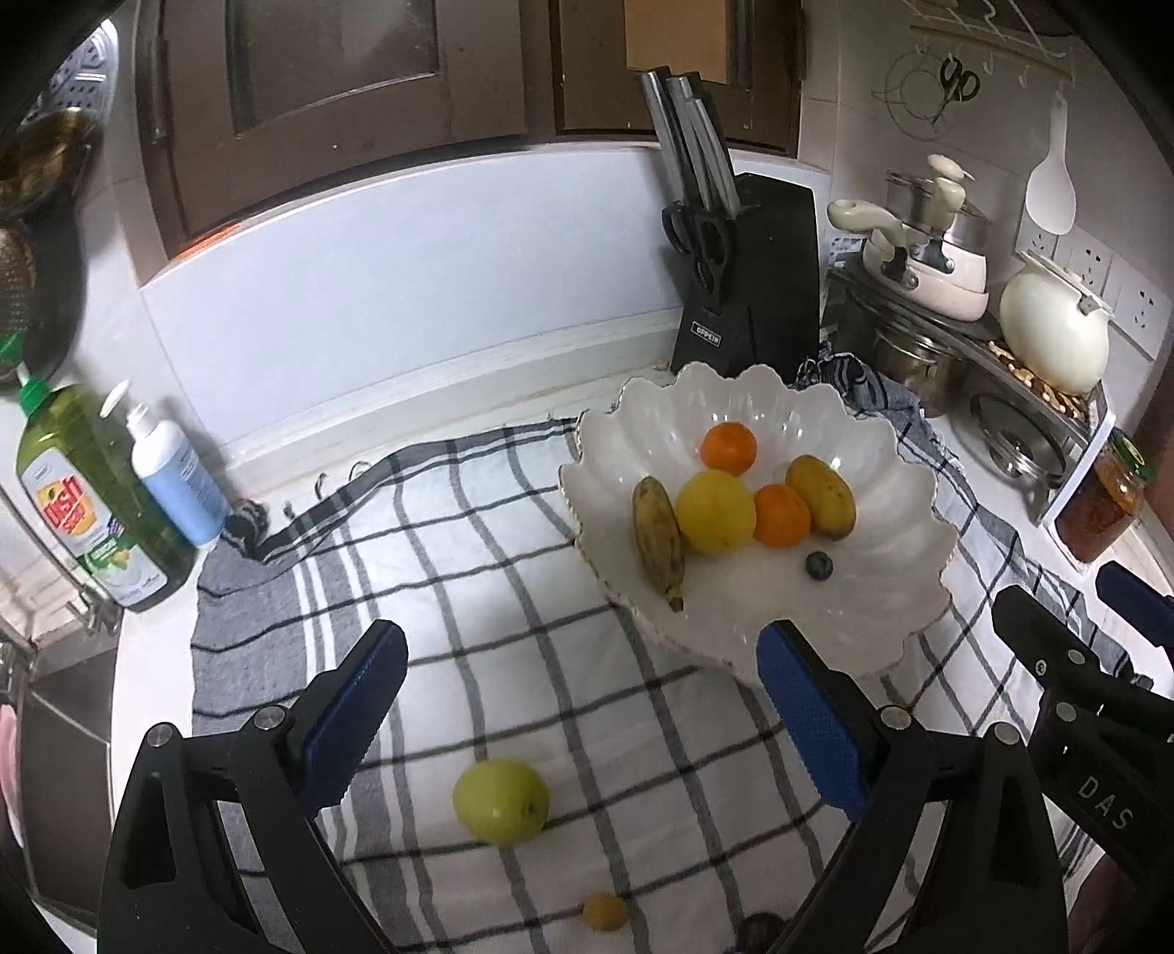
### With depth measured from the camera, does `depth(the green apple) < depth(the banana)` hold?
yes

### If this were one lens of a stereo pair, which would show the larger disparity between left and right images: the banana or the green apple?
the green apple

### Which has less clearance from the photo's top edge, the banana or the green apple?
the banana

